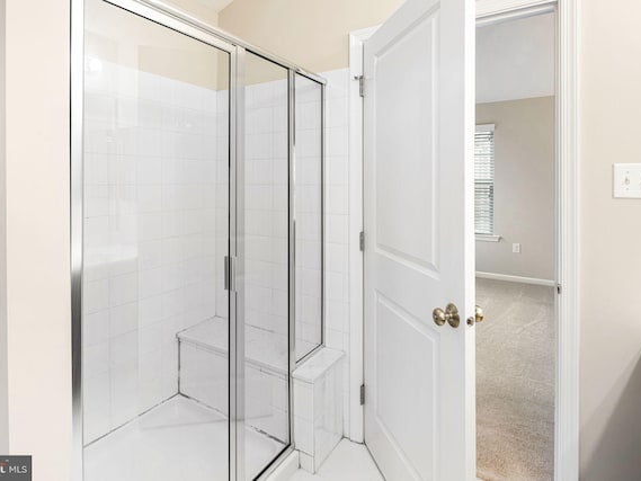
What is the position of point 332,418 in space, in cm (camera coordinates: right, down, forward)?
(6, 93, 205)

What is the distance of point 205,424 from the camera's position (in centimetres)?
160

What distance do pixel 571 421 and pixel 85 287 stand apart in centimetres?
180

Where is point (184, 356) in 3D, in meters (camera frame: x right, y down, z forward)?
(-0.57, 0.48, 1.62)

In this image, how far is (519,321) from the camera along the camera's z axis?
13.1ft

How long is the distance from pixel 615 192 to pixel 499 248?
4312mm

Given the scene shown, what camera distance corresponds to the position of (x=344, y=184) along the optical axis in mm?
2098

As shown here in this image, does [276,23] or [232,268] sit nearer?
[232,268]

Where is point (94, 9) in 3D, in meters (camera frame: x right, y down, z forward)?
(-0.63, -0.64, 1.08)

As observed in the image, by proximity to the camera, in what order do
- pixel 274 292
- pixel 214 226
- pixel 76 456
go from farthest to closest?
pixel 274 292 > pixel 214 226 > pixel 76 456

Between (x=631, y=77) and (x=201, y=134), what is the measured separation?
1.63 meters

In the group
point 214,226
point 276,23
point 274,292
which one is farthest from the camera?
point 276,23

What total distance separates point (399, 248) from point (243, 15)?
1842 mm

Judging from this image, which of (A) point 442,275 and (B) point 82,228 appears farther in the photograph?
(A) point 442,275

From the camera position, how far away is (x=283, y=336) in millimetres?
1927

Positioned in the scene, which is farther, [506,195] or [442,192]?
[506,195]

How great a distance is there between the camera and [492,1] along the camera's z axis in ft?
5.50

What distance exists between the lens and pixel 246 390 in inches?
66.6

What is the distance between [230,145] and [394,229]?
78 cm

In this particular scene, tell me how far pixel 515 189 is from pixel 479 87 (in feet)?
4.69

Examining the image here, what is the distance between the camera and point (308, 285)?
210 cm

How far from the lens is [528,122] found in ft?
17.1

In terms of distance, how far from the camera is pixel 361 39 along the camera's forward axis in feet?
6.62
